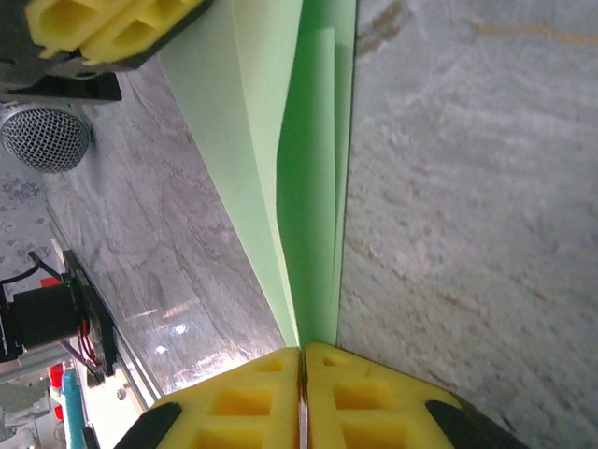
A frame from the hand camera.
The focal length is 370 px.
lateral and vertical gripper move to the paper at pixel (277, 170) - 0.007 meters to the left; 0.045 meters up
the paper at pixel (277, 170) depth along approach from the fingertips - 0.020 meters
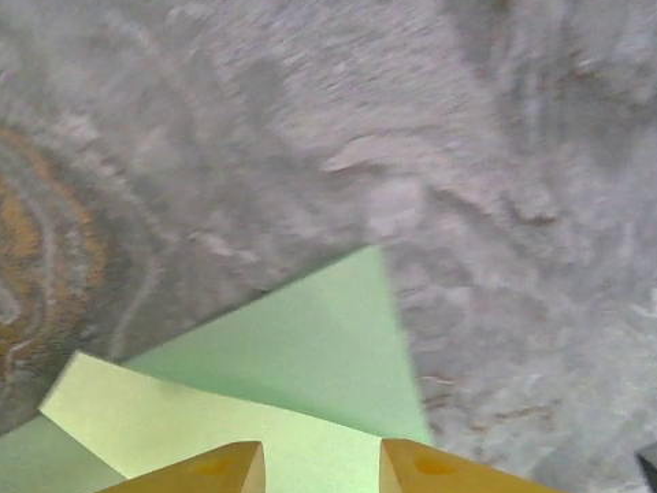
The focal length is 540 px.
lateral and vertical gripper move to the creased green sheet at pixel (143, 423) - 0.034 meters to the left; 0.001 meters up
the paper at pixel (319, 348) depth along approach from the fingertips - 0.041 meters
